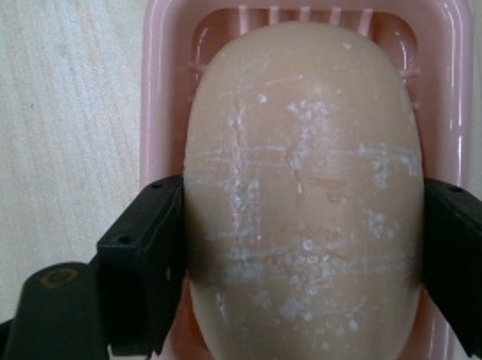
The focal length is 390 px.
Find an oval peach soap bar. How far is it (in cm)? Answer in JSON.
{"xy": [302, 156], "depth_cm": 7.2}
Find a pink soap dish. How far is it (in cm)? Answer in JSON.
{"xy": [396, 0], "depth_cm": 9.8}
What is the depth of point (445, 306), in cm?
7.8
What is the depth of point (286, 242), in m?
0.072
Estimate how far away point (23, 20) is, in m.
0.129
